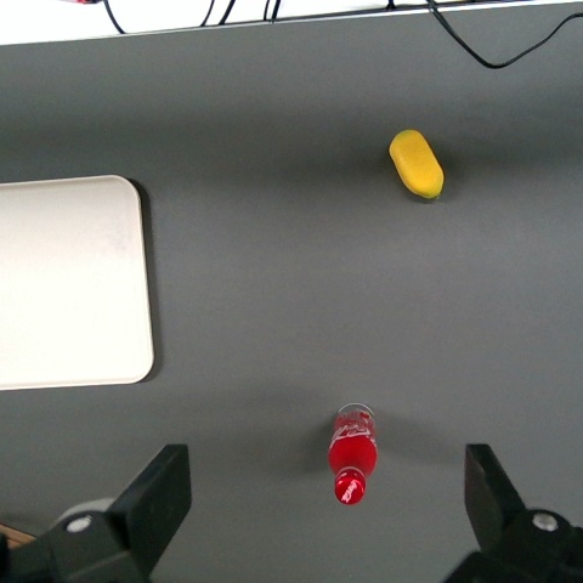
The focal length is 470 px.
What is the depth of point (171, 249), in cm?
59.9
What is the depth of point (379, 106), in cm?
58.1
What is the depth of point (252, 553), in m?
0.62
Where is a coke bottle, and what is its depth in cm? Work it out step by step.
Pixel: (351, 452)
Endpoints: (328, 454), (377, 454)
Size in the image = 377 - 328 = 49 px
Physical size ≈ 5.1 cm
Distance = focal length × physical size / size in the image = 470 × 5.1 / 49 = 48.9 cm
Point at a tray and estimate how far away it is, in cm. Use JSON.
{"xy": [49, 283], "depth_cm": 60.6}
